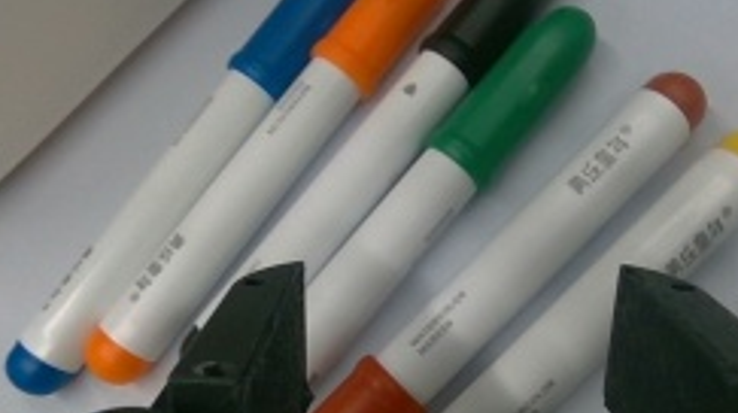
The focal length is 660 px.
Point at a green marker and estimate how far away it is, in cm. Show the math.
Position in the image: (472, 144)
Edges: (413, 168), (460, 207)
Apparent span = √((460 - 413)² + (207 - 168)²) = 61 px
Physical span ≈ 1.3 cm
Distance from the camera = focal length · physical span / apparent span = 660 · 1.3 / 61 = 14.1 cm
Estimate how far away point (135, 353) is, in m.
0.148
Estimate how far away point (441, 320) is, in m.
0.134
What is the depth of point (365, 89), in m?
0.158
